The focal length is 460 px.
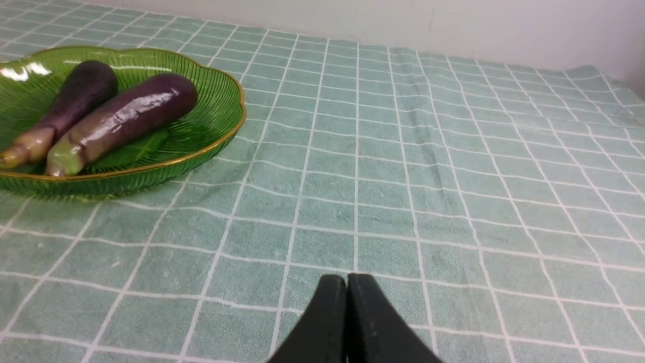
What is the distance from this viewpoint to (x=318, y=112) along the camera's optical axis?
0.513 m

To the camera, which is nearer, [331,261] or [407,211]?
[331,261]

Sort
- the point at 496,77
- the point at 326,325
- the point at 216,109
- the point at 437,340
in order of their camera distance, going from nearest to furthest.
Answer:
the point at 326,325
the point at 437,340
the point at 216,109
the point at 496,77

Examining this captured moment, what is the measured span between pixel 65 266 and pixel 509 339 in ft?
0.929

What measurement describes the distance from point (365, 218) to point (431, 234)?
5.4cm

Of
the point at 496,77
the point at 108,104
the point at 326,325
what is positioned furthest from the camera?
the point at 496,77

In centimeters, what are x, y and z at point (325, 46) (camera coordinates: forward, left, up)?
(69.4, 1.1, 21.7)

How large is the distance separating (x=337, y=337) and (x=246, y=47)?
2.031ft

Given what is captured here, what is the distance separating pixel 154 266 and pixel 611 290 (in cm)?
32.4

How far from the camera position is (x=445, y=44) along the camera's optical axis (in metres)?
0.725

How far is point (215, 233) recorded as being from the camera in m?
0.330

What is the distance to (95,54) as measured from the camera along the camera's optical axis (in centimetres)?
46.8

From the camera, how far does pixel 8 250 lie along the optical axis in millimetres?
294

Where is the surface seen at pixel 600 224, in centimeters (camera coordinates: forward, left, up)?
(40.4, -23.6, -3.0)

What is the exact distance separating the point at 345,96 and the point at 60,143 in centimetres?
31.6

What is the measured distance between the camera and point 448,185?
423 millimetres

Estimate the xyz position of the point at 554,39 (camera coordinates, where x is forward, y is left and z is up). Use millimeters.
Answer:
(709, -342, 232)

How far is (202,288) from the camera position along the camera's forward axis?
0.949 ft

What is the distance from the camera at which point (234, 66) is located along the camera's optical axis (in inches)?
23.09

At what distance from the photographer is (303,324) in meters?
0.089

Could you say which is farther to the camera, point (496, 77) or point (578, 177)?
point (496, 77)

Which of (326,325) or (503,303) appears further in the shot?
(503,303)

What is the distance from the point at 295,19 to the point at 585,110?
1.443 ft
